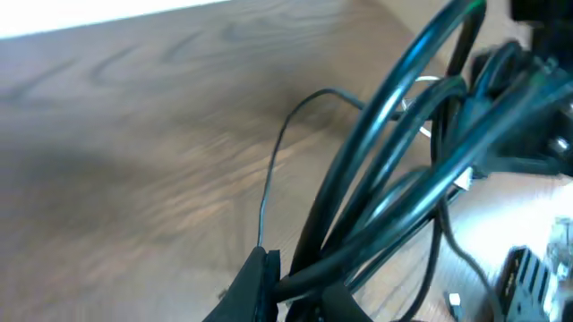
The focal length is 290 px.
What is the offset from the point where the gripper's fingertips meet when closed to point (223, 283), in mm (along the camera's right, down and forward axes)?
(-74, 107, 237)

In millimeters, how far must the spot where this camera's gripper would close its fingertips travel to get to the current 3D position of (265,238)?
291

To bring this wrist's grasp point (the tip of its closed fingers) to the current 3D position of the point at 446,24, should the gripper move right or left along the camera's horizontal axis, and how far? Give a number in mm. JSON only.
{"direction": "right", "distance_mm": 45}

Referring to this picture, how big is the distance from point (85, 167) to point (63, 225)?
0.228ft

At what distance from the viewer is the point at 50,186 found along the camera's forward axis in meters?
0.31

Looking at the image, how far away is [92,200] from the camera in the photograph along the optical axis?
0.32m

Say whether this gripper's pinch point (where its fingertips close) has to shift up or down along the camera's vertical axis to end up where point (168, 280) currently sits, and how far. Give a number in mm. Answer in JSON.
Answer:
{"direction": "down", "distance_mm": 96}

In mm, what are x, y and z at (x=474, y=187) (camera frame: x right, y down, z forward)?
(384, 54, 595)

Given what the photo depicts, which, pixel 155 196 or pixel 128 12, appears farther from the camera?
pixel 128 12

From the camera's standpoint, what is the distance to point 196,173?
15.14 inches

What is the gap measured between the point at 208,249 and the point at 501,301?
0.47 m

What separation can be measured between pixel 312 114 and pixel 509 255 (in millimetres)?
453

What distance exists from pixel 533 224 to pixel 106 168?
31.22 inches

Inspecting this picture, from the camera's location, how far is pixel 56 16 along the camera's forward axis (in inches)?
15.83

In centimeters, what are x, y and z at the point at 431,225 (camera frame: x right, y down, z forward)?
(24.5, 11.0, 49.5)

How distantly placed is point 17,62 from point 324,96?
45.3cm

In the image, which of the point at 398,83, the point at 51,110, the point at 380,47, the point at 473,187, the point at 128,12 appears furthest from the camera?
the point at 380,47

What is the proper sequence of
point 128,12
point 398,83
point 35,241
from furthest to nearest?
1. point 128,12
2. point 35,241
3. point 398,83

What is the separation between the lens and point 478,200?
57.9cm

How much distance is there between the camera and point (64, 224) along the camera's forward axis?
0.991ft

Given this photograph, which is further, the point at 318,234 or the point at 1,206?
the point at 1,206

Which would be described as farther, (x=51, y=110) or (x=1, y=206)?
(x=51, y=110)

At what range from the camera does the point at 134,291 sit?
29.8cm

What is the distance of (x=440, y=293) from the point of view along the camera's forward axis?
1.439 ft

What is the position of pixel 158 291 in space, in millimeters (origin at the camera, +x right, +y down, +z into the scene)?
(-138, 137, 305)

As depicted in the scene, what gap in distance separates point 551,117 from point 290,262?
16.7 centimetres

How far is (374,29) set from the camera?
29.84 inches
